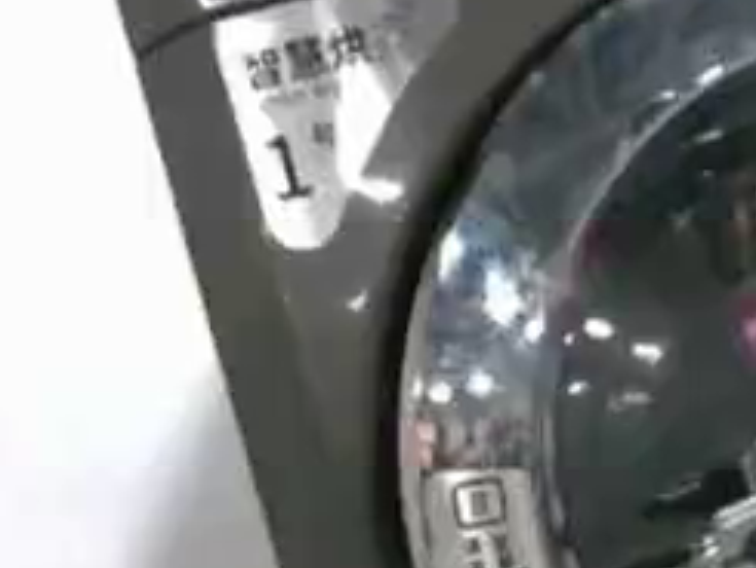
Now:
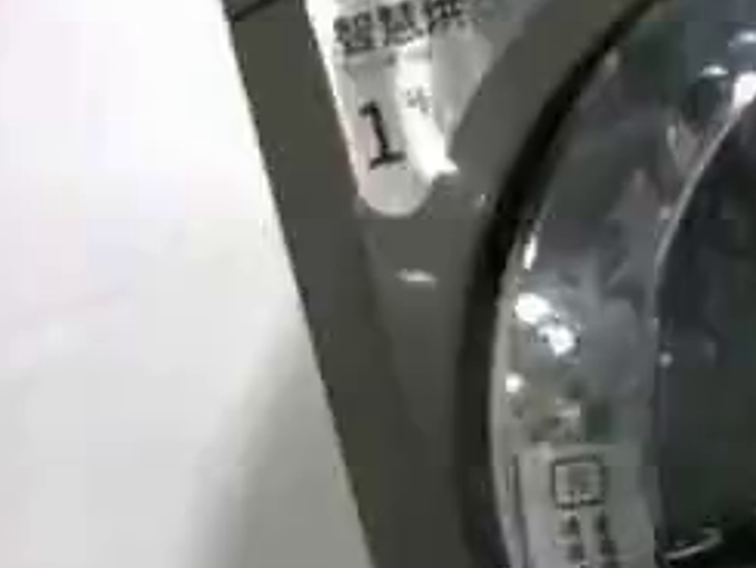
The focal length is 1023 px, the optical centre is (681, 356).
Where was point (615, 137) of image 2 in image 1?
[524, 170]
